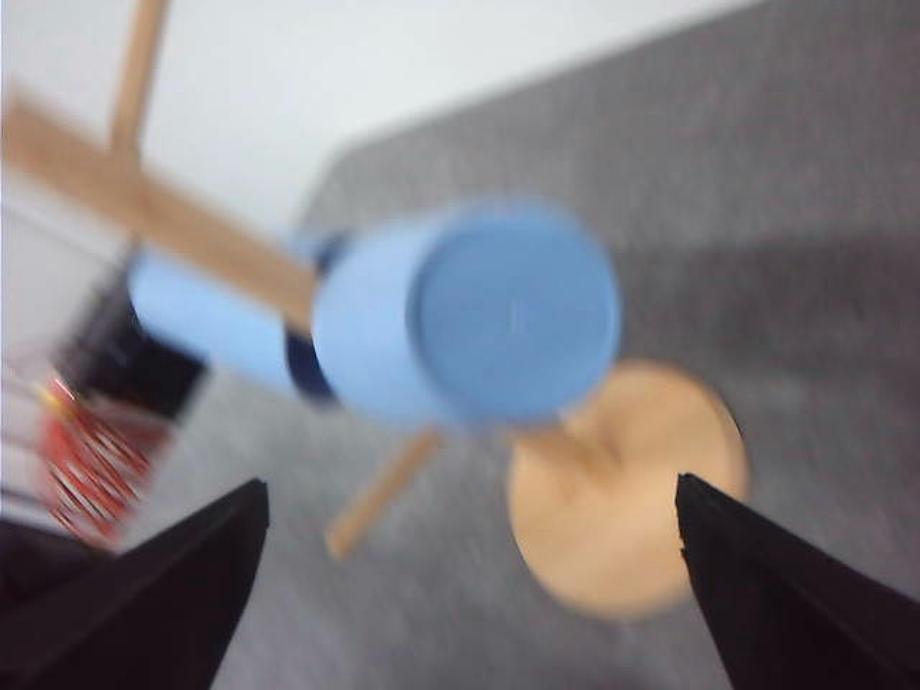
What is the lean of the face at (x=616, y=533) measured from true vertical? 84°.
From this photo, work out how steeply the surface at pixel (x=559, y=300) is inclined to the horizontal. 69°.
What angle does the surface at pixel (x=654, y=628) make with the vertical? 90°.
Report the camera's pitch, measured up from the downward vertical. 54°.
